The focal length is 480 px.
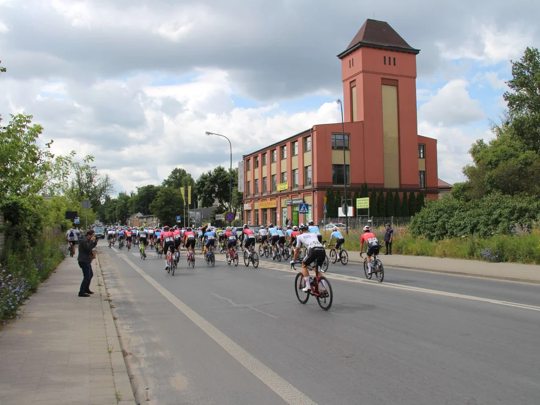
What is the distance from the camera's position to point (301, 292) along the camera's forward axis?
10119 millimetres

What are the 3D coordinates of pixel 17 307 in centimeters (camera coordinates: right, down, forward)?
(-485, 202, 936)

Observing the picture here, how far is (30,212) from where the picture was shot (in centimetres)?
1481

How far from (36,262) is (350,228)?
2782 centimetres

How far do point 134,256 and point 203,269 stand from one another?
13.1 meters

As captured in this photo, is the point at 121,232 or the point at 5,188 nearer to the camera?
the point at 5,188

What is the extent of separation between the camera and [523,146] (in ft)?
153

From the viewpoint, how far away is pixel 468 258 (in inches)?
792

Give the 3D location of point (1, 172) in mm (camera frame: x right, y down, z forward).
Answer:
(-6446, -709, 11694)

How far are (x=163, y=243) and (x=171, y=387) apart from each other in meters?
13.6

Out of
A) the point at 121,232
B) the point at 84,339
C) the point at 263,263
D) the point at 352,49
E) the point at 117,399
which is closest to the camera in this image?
the point at 117,399

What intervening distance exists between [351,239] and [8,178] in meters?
22.1

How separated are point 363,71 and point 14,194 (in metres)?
47.6

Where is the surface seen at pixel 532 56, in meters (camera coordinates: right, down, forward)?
(25.87, -14.36, 47.35)

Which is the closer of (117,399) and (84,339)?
(117,399)

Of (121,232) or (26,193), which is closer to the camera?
(26,193)

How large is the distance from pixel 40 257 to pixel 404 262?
45.0 feet

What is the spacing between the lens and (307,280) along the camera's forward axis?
9657 millimetres

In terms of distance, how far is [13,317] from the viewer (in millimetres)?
8588

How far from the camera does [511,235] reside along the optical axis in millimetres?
19848

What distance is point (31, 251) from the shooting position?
1576 centimetres

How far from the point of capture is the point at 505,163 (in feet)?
132

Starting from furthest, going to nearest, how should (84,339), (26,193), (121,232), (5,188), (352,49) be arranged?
(352,49), (121,232), (26,193), (5,188), (84,339)
